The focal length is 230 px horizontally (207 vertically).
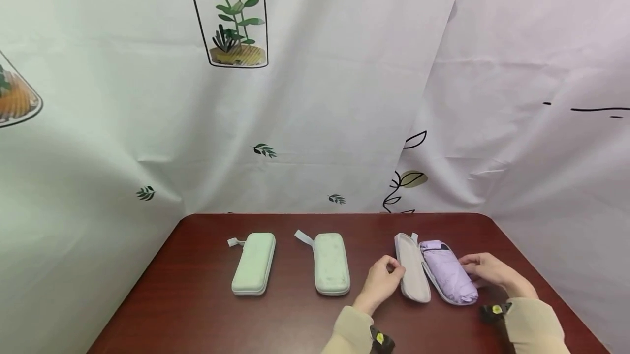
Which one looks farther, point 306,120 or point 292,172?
point 292,172

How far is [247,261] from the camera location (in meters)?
0.538

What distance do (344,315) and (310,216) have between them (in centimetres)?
37.6

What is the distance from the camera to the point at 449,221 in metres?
0.734

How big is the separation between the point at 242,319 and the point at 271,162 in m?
0.399

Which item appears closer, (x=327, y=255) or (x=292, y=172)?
(x=327, y=255)

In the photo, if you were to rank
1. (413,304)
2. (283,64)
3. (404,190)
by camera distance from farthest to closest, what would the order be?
(404,190) > (413,304) > (283,64)

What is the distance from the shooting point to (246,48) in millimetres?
424

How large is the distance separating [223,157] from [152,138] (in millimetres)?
153

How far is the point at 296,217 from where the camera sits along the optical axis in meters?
0.758

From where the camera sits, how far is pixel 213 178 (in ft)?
2.060

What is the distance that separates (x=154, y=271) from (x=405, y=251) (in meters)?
0.643

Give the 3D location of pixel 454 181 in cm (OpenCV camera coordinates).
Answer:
(39.8, 1.4, 66.8)

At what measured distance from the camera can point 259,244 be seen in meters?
0.576

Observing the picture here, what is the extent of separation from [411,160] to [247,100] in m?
0.452

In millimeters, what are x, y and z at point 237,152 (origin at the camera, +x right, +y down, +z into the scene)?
(-209, -71, 575)

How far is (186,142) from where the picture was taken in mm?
534

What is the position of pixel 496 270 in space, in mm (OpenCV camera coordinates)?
(369, 216, 473)

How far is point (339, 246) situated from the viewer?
588mm

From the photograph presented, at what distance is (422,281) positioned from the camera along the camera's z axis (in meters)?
0.539

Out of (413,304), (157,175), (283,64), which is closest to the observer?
(283,64)

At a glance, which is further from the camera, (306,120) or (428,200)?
(428,200)

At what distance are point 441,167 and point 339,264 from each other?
0.410m
